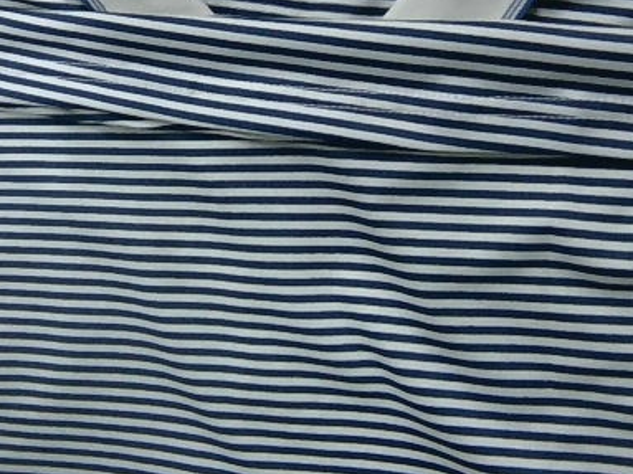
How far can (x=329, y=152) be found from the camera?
291 mm

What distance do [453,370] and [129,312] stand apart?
13.5 cm

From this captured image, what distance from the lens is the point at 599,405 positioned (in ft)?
0.93

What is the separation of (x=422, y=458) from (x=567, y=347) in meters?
0.07

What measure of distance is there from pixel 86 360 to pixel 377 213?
0.466ft

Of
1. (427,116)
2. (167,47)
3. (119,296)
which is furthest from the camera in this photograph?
(119,296)

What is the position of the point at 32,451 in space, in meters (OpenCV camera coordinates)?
(-0.126, 0.095, 0.346)

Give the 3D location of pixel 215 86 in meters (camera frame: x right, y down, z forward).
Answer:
(-0.039, -0.059, 0.294)

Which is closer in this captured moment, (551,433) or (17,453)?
(551,433)

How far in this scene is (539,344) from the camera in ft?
0.93

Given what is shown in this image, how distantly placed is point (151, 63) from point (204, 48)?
0.02 metres

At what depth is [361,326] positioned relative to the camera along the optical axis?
29.6 cm

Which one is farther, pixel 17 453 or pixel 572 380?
pixel 17 453

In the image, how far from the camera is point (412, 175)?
0.934 feet

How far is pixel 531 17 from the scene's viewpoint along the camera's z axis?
0.27 m

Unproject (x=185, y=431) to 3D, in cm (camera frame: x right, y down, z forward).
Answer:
(-5.4, 8.1, 32.6)

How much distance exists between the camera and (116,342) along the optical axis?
0.33m

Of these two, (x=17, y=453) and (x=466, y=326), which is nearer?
(x=466, y=326)

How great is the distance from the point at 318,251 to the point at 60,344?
0.399 feet

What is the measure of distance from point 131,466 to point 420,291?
0.15 m

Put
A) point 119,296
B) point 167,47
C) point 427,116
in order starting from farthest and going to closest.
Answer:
point 119,296, point 167,47, point 427,116

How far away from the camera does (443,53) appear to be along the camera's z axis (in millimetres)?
271

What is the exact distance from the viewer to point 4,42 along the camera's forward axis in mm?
317
